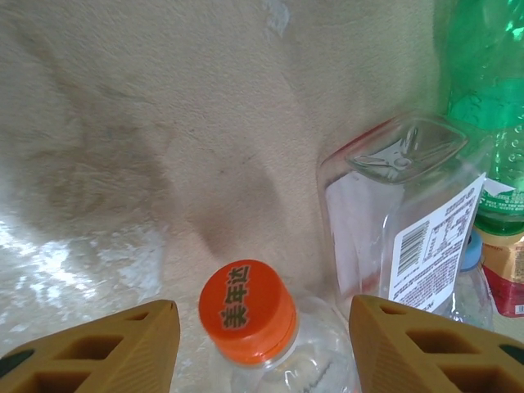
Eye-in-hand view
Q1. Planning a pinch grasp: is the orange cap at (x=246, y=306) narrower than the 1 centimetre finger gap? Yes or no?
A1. no

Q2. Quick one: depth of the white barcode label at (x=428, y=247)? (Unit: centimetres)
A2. Looks like 13.8 centimetres.

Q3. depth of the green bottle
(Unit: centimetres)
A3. The depth is 13.1 centimetres.

